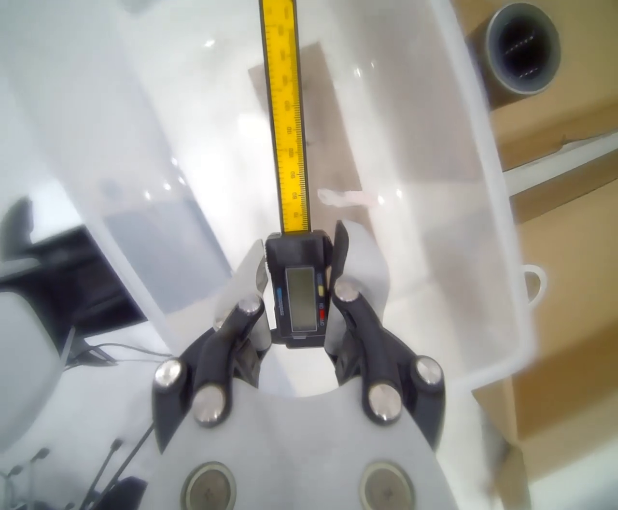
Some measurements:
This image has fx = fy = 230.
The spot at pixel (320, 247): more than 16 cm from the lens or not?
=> no
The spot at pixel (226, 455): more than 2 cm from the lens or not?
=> yes
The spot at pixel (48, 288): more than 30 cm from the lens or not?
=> yes
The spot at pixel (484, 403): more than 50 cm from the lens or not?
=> no
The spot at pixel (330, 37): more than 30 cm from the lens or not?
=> no
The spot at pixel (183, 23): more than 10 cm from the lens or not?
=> yes
